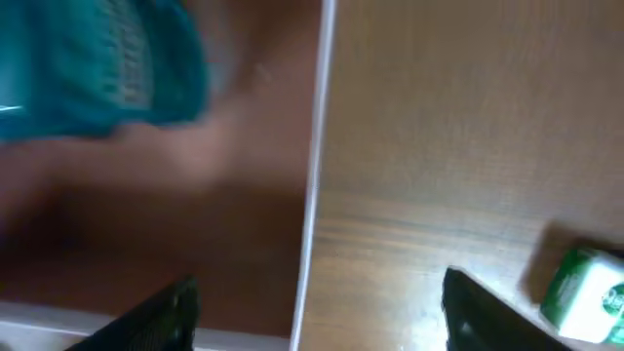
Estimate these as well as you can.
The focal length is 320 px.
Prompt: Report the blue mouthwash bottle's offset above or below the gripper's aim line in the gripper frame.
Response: 5.6 cm up

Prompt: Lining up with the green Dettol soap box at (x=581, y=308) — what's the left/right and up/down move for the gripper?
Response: 17.9 cm right, 9.5 cm down

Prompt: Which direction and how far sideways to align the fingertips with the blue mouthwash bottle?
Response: 9.0 cm left

